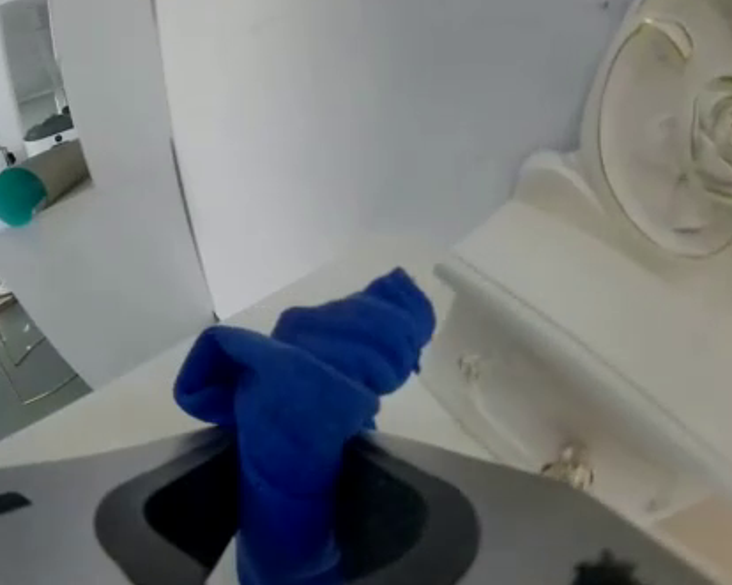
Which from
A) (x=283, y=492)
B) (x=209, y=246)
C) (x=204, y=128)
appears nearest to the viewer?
(x=283, y=492)

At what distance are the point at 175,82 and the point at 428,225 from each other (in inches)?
27.42

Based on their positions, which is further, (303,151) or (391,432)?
(303,151)

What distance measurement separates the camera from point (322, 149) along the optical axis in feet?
1.02

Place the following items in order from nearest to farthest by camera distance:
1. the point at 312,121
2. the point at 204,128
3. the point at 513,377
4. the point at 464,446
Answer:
the point at 513,377, the point at 464,446, the point at 312,121, the point at 204,128

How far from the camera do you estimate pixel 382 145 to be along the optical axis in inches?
10.46

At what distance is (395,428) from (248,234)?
510 millimetres

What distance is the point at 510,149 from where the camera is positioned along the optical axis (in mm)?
201

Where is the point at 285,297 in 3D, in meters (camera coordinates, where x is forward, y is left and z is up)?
(0.208, 0.064, -0.004)

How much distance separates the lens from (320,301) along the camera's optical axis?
211 mm

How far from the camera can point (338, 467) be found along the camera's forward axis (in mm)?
80

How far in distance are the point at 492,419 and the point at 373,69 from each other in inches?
11.99

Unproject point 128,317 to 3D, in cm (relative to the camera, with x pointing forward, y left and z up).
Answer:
(67.4, 80.0, -8.7)

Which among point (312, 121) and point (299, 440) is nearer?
point (299, 440)

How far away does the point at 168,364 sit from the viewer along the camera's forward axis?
0.14 metres

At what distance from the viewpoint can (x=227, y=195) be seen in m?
0.51

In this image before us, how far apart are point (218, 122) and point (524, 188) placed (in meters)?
0.53

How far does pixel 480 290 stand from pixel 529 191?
0.425 feet

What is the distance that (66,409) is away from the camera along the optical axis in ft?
0.30

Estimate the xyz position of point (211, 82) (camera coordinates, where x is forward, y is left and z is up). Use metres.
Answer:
(0.371, 0.268, 0.411)

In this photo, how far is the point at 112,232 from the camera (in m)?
0.53

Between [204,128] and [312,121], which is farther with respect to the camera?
[204,128]

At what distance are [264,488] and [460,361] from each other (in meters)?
0.10
